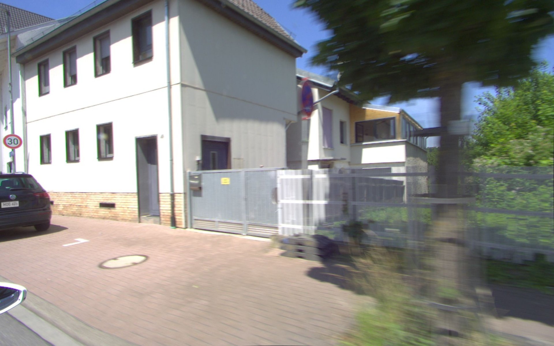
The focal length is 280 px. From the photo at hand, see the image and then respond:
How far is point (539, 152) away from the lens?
981 cm

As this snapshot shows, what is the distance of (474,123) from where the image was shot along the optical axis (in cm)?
184

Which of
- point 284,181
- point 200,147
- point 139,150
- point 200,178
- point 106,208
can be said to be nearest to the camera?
point 284,181

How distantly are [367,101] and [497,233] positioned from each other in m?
2.65

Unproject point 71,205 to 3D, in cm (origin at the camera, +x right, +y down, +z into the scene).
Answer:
(-769, 96, 1057)

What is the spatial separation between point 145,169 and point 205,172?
2.62 meters

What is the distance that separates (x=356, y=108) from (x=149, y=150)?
766cm

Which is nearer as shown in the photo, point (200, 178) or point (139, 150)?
point (200, 178)

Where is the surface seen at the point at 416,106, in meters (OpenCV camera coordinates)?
(1.42, -0.71, 2.90)

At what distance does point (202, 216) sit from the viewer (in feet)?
24.9

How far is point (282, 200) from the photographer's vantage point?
17.7ft

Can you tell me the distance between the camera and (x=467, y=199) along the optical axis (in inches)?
75.4

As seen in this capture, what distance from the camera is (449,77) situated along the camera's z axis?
1954 millimetres

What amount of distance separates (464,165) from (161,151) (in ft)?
25.2

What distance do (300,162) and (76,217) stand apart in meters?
9.15

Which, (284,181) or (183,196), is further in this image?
(183,196)

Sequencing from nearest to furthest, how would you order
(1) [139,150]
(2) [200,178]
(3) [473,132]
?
(3) [473,132] < (2) [200,178] < (1) [139,150]

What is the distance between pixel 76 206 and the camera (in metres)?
10.4

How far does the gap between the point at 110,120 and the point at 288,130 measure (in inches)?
292

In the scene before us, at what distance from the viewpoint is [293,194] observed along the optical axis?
5.81 meters

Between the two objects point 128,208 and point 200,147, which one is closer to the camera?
point 200,147

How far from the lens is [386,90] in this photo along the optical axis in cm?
248

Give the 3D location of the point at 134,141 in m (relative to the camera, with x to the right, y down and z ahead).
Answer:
(-4.34, -1.08, 8.64)
